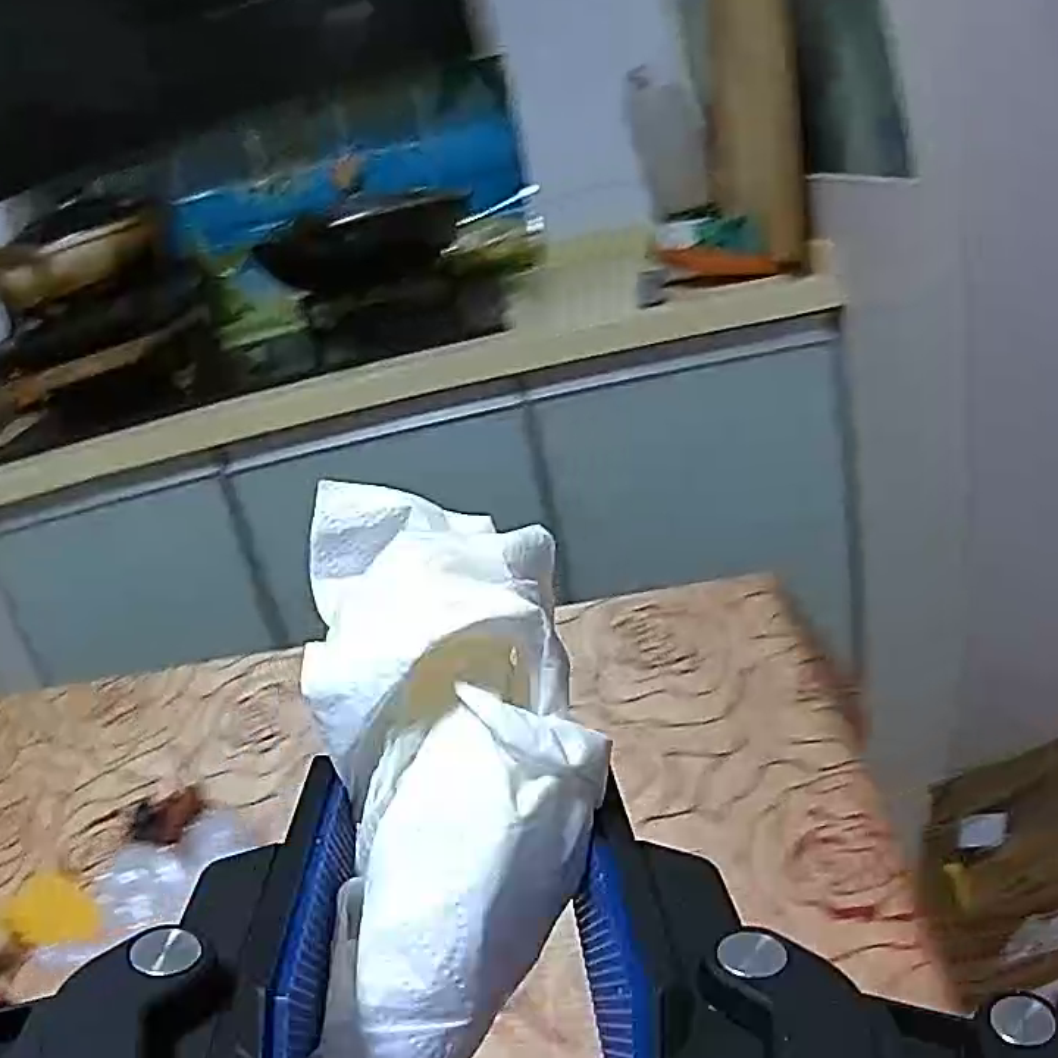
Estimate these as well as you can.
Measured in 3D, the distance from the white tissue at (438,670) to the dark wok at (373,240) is 107.3 centimeters.
